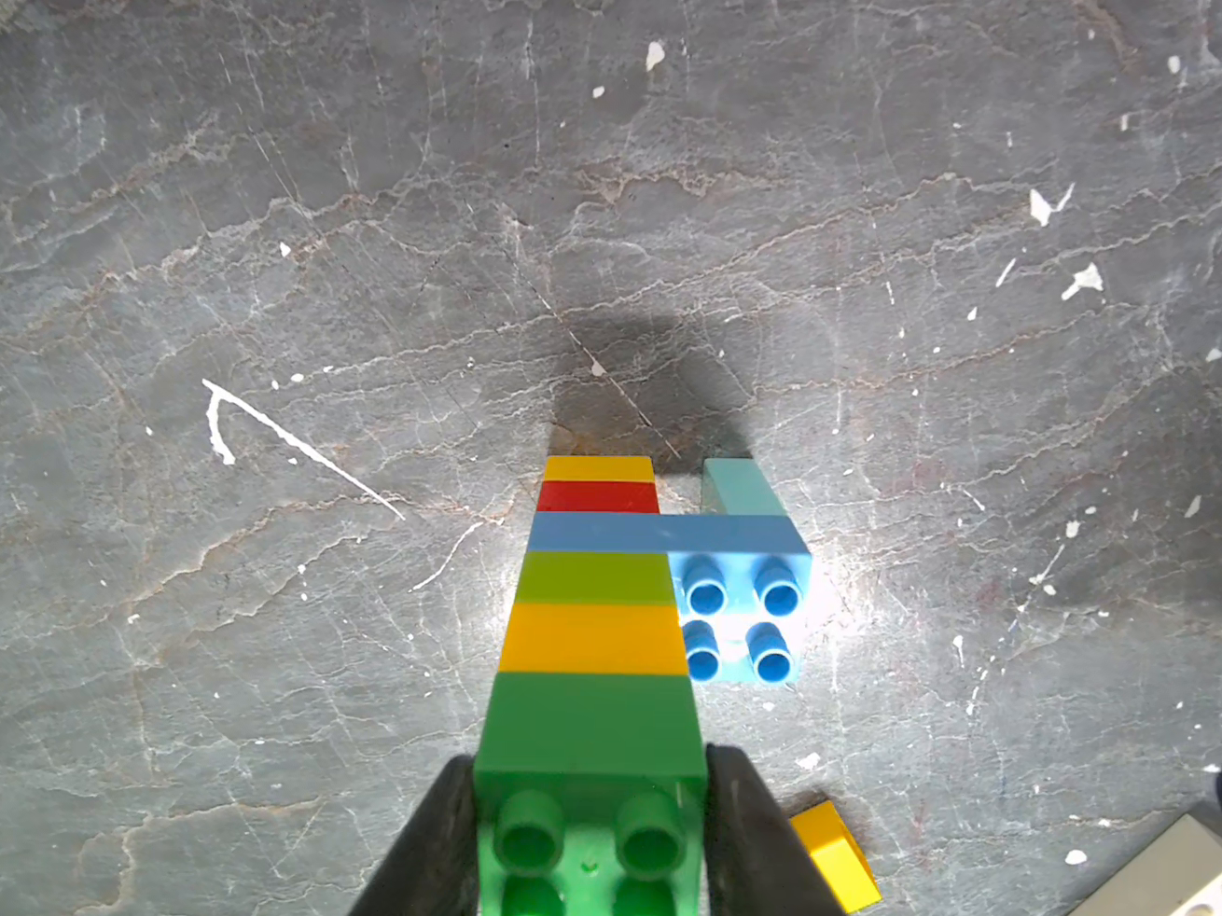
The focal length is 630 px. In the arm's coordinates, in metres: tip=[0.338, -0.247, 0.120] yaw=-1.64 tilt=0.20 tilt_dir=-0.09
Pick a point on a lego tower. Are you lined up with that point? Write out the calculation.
Lego tower: at (596, 631)
Spot straight below the gripper: (594, 794)
Error right in the image ≈ 0.000 m
Error up in the image ≈ 0.017 m
Image right, in the arm's axes = (cos(yaw), sin(yaw)) = (cos(-1.64), sin(-1.64)) = (-0.069, -0.998)
Image up, in the arm's axes = (-sin(yaw), cos(yaw)) = (0.998, -0.069)
Move = error right * image right + error up * image up = 0.000 * (-0.069, -0.998) + 0.017 * (0.998, -0.069) = (0.017, -0.001) m
New position = tip + move = (0.338, -0.247) + (0.017, -0.001) = (0.355, -0.248) m
Length of the move = sqrt(0.017^2 + (-0.001)^2) = 0.017 m
Lined up (within 0.02 m)? 0.017 < 0.02, so yes
